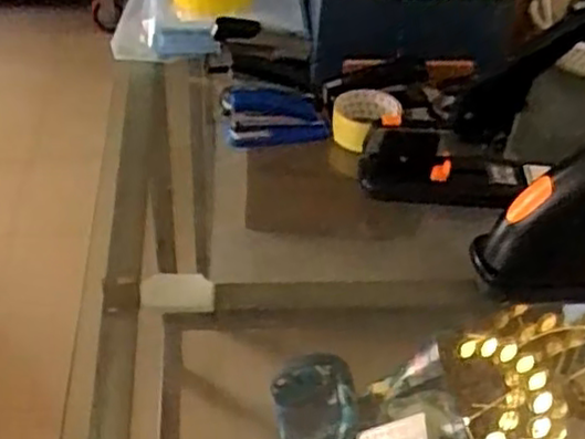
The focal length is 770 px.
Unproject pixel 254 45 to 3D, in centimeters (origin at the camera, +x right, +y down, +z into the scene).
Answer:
(-5.9, -25.4, 120.1)

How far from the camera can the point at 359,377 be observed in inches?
70.81

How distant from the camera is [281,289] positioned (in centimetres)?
87.4

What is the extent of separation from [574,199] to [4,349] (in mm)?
1992

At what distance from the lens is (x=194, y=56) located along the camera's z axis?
4.131ft

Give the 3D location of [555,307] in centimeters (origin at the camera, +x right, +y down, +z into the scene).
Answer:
(56.9, 19.8, 170.2)

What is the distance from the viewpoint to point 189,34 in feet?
4.081

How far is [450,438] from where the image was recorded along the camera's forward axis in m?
1.563

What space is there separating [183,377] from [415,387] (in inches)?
22.79

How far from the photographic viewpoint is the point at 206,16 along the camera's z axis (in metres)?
1.296

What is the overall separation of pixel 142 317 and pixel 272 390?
39.56 inches

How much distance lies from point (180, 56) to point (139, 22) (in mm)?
92

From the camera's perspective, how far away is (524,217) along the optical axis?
2.726 ft

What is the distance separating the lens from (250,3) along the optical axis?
129.5 centimetres

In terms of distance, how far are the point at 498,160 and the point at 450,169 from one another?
2.21 inches

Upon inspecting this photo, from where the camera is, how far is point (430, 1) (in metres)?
1.104

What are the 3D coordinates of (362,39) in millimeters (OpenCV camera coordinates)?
(95, -247, 1135)

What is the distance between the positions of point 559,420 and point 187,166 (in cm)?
88.5
